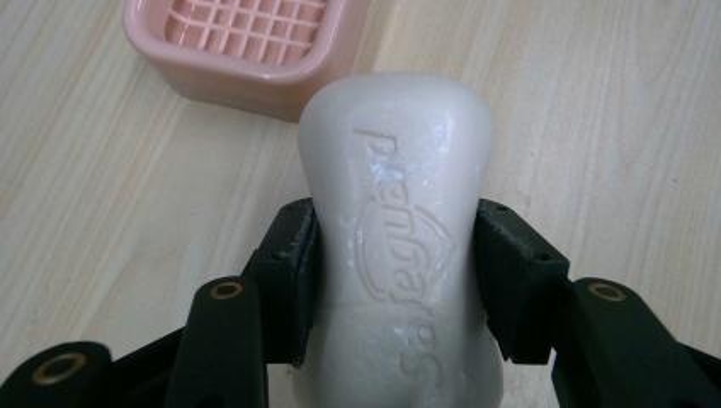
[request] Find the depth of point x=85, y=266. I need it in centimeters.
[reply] 15.7
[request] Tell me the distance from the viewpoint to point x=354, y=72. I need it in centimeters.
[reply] 16.7
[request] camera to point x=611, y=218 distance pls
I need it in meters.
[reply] 0.154
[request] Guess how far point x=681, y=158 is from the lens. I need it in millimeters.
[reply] 157
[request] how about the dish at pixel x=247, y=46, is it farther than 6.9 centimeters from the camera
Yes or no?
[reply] yes
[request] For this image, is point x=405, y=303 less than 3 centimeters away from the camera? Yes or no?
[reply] no
